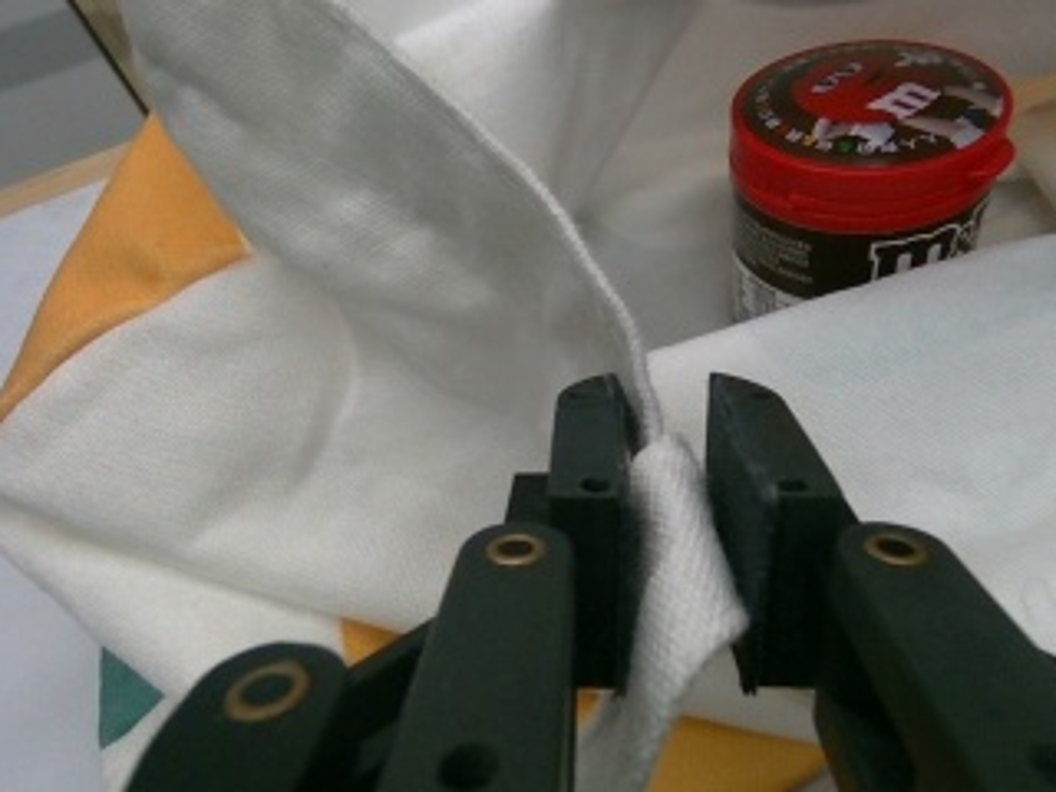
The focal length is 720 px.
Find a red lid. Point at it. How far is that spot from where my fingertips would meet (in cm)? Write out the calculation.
Where the fingertips would meet: at (652, 443), depth: about 11.4 cm
Red lid: at (869, 140), depth: about 15.6 cm
Ahead = object depth - fingertip depth = 15.6 - 11.4 = 4.2 cm
Right of the fingertips: about 5.1 cm
Down from the fingertips: about -6.3 cm
Straight-line distance = sqrt(ahead^2 + right^2 + down^2) = sqrt(4.2^2 + 5.1^2 + (-6.3)^2) = 9.1 cm
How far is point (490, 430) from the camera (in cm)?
14.7
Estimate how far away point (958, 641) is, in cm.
5.6
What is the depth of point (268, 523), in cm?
14.7
